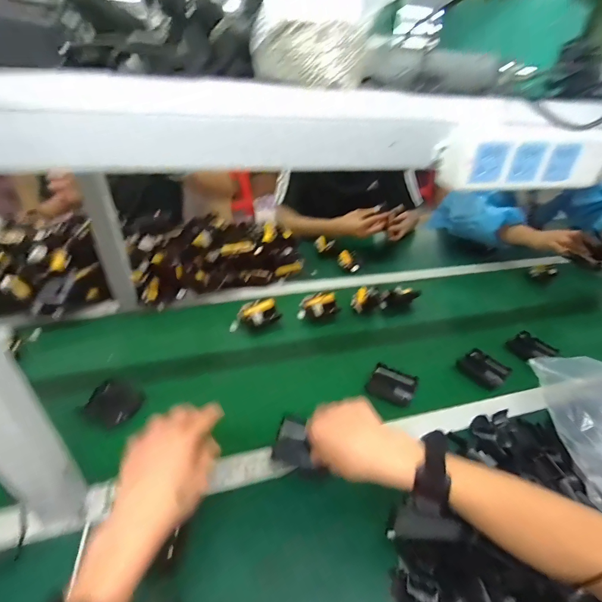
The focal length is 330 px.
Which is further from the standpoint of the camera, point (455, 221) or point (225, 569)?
point (455, 221)

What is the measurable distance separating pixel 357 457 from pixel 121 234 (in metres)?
0.60

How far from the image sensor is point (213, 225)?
81.2 cm

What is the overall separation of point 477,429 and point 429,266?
0.83 metres

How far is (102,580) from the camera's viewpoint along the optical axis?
0.28 m

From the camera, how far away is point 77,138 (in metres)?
0.35

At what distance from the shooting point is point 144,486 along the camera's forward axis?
0.34 meters

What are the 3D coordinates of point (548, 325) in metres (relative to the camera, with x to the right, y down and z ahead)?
(0.668, 0.064, 0.868)

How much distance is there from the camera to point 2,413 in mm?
307

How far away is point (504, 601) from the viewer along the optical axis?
1.144 feet

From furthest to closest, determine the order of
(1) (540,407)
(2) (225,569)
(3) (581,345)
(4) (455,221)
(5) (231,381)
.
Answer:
(4) (455,221) → (3) (581,345) → (5) (231,381) → (1) (540,407) → (2) (225,569)

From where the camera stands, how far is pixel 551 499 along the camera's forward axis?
1.062 feet

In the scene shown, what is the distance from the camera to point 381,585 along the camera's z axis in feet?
1.41

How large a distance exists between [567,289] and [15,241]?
1.32 metres

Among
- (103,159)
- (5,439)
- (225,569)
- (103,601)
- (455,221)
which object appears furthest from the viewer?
(455,221)

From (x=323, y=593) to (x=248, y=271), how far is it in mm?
615

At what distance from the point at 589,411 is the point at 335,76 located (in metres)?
0.52

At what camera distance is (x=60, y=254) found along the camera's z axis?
2.431 ft

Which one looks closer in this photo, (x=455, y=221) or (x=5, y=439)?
(x=5, y=439)

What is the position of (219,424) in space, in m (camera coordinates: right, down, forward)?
(-0.150, 0.230, 0.639)

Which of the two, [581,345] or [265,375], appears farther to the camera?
[581,345]

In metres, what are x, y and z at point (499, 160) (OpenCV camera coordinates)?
(0.177, -0.125, 0.284)

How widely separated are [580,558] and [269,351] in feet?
1.76
